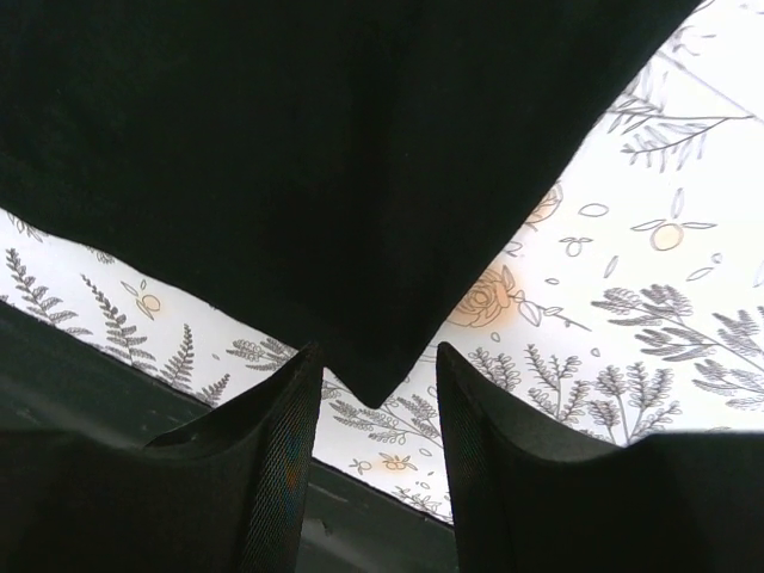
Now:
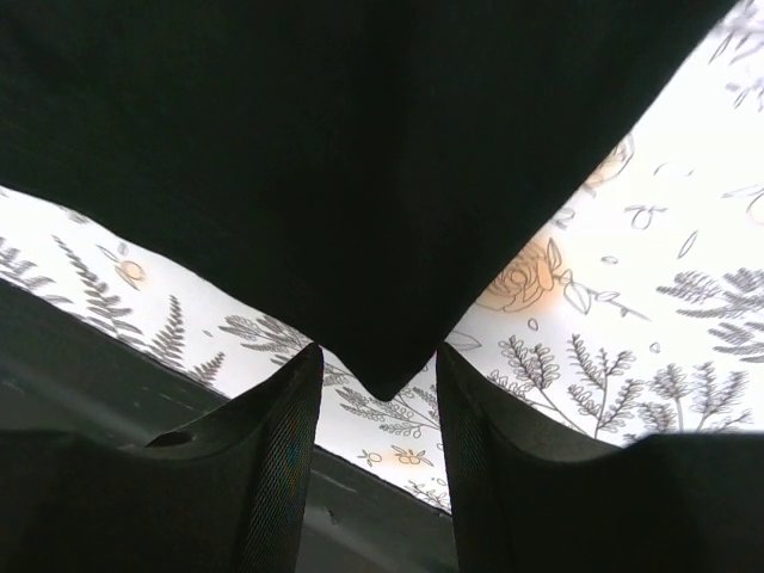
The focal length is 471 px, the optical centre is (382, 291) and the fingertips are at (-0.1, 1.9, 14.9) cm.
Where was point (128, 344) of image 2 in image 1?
[141, 370]
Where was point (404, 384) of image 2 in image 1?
[389, 394]
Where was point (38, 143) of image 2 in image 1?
[80, 197]
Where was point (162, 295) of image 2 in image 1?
[176, 324]
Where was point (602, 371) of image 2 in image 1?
[555, 375]
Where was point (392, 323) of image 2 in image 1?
[378, 340]
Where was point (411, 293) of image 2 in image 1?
[393, 313]
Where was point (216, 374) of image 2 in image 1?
[221, 394]
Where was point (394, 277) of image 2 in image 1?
[379, 301]
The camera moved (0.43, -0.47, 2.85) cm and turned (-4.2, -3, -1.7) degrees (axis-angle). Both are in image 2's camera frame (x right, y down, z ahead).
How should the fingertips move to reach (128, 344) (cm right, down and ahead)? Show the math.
Match in image 1: (141, 370)
Lens distortion: small
Corrected for the turn = (141, 370) rotated by (4.2, 3, 1.7) degrees = (172, 327)
Shift in x = 172 − 128 = 44 px
Pixels from centre = 172 − 382 = -210 px
Depth = (focal length × move right − pixels from centre × move ahead) ÷ shift = (471 × 0.43 − (-210) × 2.85) ÷ 44 = (202.53 − (-598.5)) ÷ 44 = 801.03 ÷ 44 = 18.2 cm
Right of the camera = (x − centre x) × depth ÷ focal length = (128 − 382) × 18.2 ÷ 471 = -9.8 cm
Down from the camera = (y − centre y) × depth ÷ focal length = (344 − 291) × 18.2 ÷ 471 = 2.0 cm
From the fingertips = (right, down, depth) − fingertips = (-9.8, 2.0, 18.2) − (-0.1, 1.9, 14.9) = (-9.7, 0.1, 3.3) cm
Between the fingers? no
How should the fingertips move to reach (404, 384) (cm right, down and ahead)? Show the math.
Match in image 1: (389, 394)
Lens distortion: small
Corrected for the turn = (389, 394) rotated by (4.2, 3, 1.7) degrees = (411, 359)
Shift in y = 359 − 384 = -25 px
Pixels from centre = 359 − 291 = 68 px
Depth = (focal length × move down − pixels from centre × move ahead) ÷ shift = (471 × (-0.47) − 68 × 2.85) ÷ (-25) = (-221.37 − 193.8) ÷ (-25) = -415.17 ÷ (-25) = 16.6 cm
Right of the camera = (x − centre x) × depth ÷ focal length = (404 − 382) × 16.6 ÷ 471 = 0.8 cm
Down from the camera = (y − centre y) × depth ÷ focal length = (384 − 291) × 16.6 ÷ 471 = 3.3 cm
From the fingertips = (right, down, depth) − fingertips = (0.8, 3.3, 16.6) − (-0.1, 1.9, 14.9) = (0.9, 1.4, 1.7) cm
Between the fingers? no
